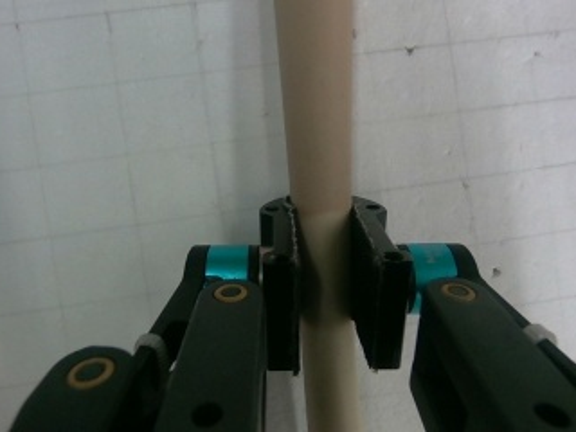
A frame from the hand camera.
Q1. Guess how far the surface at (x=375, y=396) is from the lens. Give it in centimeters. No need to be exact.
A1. 11

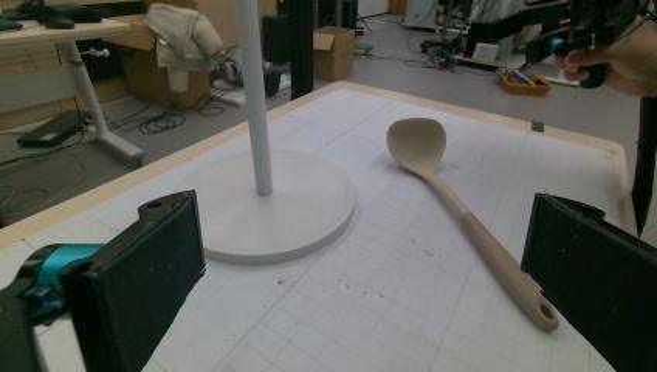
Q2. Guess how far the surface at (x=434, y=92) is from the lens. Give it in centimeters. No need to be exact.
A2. 269

